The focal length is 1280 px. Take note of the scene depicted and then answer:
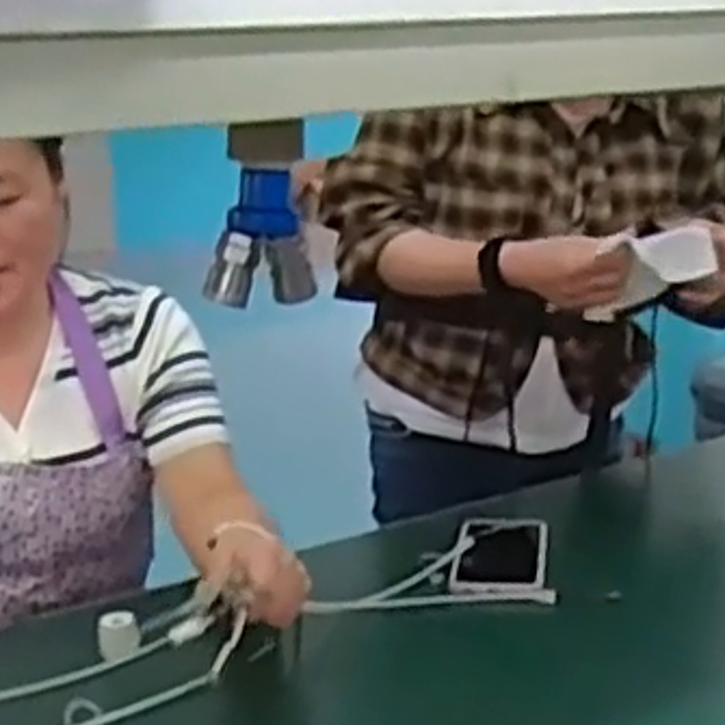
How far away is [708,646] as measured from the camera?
5.037ft

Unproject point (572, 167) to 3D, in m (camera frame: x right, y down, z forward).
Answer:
(0.226, -0.210, 1.426)

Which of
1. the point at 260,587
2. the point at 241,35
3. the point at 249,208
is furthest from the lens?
the point at 260,587

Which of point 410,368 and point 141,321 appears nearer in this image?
point 141,321

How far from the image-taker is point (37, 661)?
1074mm

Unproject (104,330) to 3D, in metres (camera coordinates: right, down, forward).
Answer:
(-0.252, -0.032, 1.246)

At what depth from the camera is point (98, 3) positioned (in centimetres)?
39.7

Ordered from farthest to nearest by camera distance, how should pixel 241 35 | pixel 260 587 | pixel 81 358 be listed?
1. pixel 81 358
2. pixel 260 587
3. pixel 241 35

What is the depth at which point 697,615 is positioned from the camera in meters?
1.56

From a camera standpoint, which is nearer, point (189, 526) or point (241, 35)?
point (241, 35)

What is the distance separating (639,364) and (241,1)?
1221 millimetres

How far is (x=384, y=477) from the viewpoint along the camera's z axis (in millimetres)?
1614

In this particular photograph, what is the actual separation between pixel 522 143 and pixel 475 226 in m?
0.10

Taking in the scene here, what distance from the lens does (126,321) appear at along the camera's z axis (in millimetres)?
1249

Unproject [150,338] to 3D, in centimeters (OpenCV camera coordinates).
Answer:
(-20.8, -2.3, 125.0)

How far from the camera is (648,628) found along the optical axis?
149.5 centimetres

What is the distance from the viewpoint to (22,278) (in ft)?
3.77

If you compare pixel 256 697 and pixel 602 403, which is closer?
pixel 256 697

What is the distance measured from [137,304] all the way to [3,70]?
0.87 meters

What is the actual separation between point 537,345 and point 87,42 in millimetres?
1099

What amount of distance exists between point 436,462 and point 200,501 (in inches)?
15.80

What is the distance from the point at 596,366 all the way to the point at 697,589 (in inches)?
12.43

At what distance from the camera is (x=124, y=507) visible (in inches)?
49.48
